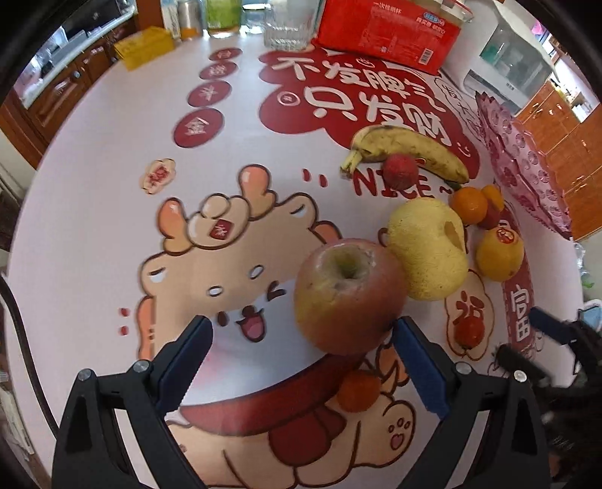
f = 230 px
Which is nearer to the camera, would you say: the surface at (395, 98) or the apple at (348, 297)?
the apple at (348, 297)
What's the range from the camera to the surface at (243, 204)?
17.4 centimetres
Tell me whether the surface at (389, 269) is closer to the camera than the surface at (283, 270). Answer yes or no.
yes
Find the depth of the surface at (430, 155).
18.8 centimetres
If I'm looking through this camera, how far away is the surface at (437, 404)?
6.0 centimetres
Would you say the surface at (245, 414) lies more than 23 centimetres from where the camera is? Answer yes or no.
no
Find the distance between the surface at (430, 155) and the apple at (348, 297).
18.0 centimetres
distance from the surface at (389, 269) to the surface at (245, 414)?
13.3 centimetres
